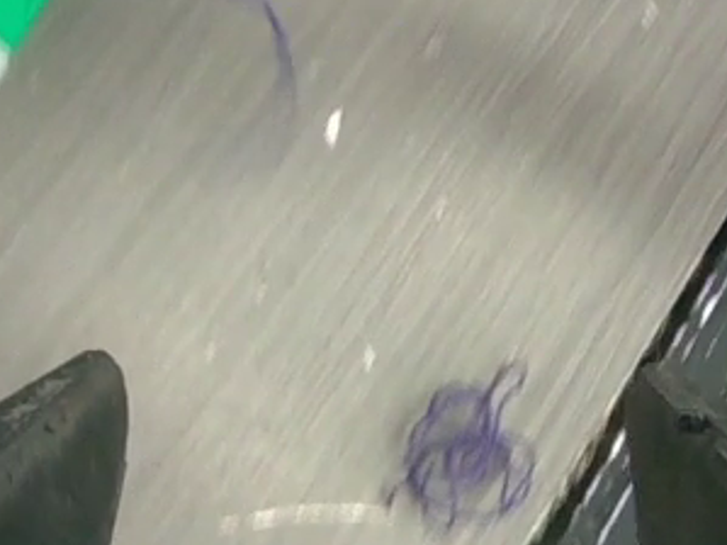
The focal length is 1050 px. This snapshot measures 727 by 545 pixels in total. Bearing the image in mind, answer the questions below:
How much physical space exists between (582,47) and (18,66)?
0.271 meters

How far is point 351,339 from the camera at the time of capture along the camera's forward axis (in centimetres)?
48.0

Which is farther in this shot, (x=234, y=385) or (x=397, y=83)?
(x=397, y=83)

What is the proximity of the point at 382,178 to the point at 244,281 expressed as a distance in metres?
0.081

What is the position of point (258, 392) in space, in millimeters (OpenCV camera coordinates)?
(-46, 53, 465)

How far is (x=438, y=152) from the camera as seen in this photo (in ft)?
1.639

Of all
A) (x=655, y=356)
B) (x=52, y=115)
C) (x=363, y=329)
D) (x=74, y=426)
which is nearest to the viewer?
(x=74, y=426)

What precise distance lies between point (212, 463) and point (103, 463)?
323mm

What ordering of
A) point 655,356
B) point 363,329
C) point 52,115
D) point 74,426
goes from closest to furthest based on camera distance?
point 74,426, point 52,115, point 363,329, point 655,356

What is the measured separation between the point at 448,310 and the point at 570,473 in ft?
0.328

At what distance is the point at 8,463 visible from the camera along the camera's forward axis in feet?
0.345

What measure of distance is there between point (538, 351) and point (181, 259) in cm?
17.6

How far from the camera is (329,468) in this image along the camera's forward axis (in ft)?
1.549

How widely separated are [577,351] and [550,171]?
0.293 ft

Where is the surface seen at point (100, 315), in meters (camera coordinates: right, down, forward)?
(-0.110, 0.018, 0.446)

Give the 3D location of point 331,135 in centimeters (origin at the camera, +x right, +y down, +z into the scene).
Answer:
(-1.4, -6.3, 48.4)

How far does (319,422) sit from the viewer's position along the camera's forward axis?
472 mm

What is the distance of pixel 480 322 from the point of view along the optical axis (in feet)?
1.638

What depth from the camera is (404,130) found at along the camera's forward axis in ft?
1.624

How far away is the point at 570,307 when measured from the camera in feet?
1.687

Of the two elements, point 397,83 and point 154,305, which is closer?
point 154,305

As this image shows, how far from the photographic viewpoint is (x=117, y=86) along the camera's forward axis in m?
0.456
